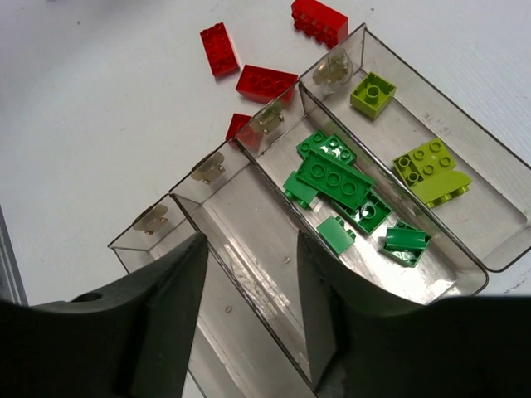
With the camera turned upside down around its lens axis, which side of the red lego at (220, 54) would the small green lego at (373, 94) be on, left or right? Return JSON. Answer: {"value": "left"}
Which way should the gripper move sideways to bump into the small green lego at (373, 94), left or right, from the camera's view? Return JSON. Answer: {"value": "right"}
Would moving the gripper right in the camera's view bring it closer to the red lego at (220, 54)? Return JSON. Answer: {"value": "no"}
